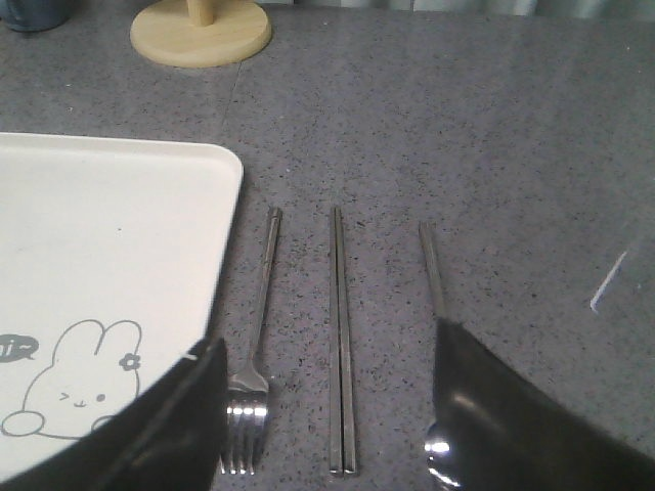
is the camera less than 580 millimetres away from the spot at (233, 113)
(Y/N)
Y
Is the spot at (517, 428) or is the spot at (339, 451) the farther one from the camera?
spot at (339, 451)
I need to know: is the spot at (14, 392) nearer the camera than the spot at (558, 261) is? (Y/N)
Y
